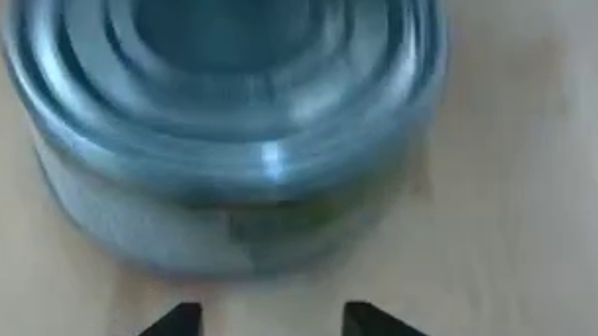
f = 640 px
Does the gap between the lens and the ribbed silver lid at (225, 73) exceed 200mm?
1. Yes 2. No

2. No

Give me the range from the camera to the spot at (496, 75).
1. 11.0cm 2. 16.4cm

2. 16.4cm

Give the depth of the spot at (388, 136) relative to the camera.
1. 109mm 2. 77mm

1. 109mm

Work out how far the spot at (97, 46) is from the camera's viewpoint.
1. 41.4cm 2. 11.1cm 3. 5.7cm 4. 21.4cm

2. 11.1cm

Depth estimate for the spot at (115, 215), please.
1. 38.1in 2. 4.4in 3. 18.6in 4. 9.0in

2. 4.4in

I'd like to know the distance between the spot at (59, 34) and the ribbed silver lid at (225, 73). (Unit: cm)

3.0cm

